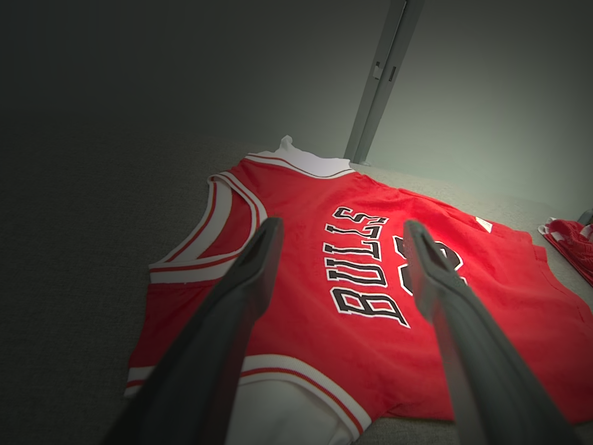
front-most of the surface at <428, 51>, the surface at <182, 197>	the surface at <182, 197>
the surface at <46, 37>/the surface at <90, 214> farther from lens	the surface at <46, 37>
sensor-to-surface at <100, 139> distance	37 centimetres
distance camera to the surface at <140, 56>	60 centimetres
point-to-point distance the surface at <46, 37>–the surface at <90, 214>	53 centimetres
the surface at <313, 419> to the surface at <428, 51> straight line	71 centimetres
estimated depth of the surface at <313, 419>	16 centimetres
